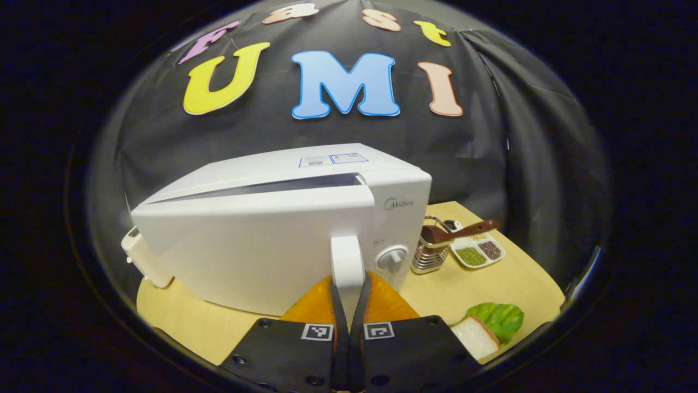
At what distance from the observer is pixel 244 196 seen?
5.18 inches

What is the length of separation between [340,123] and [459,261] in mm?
575

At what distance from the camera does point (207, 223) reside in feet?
0.39

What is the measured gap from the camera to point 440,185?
0.64m

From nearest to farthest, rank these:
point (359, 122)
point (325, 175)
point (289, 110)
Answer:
point (325, 175) < point (289, 110) < point (359, 122)

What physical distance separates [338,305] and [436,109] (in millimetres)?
730

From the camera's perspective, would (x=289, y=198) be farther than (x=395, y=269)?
No

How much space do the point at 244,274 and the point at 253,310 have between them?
0.459 ft

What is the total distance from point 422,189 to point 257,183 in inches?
6.83

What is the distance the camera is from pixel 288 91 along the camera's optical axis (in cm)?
41.6

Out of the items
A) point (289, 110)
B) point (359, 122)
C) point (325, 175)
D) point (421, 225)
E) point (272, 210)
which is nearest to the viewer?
point (272, 210)

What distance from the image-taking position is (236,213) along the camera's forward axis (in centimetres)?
11.9

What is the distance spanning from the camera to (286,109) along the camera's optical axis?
444 mm

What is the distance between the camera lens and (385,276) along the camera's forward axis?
0.24 metres

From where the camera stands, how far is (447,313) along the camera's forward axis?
0.23 m

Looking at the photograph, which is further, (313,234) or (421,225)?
(421,225)

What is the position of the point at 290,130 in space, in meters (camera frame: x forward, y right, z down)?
(0.479, -0.178, -0.242)

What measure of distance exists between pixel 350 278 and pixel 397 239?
10.7cm

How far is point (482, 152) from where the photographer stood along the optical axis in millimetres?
589

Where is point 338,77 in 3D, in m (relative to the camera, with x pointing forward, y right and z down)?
(0.431, -0.032, -0.446)

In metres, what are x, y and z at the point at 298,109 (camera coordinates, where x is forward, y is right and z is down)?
(0.455, -0.154, -0.314)

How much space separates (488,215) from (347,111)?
0.84 m

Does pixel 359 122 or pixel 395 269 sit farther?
pixel 359 122
